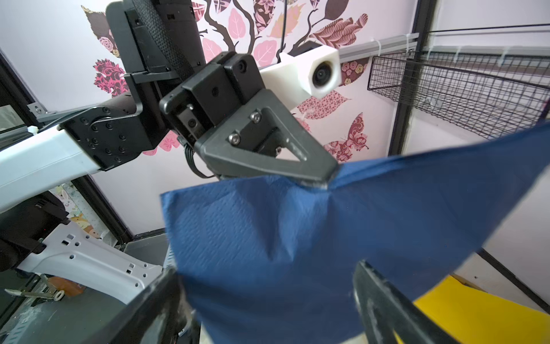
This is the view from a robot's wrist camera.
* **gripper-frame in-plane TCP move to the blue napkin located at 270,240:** Right: 0.3 cm, then up: 1.5 cm
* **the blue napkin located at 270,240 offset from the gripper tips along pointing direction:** 0.5 cm
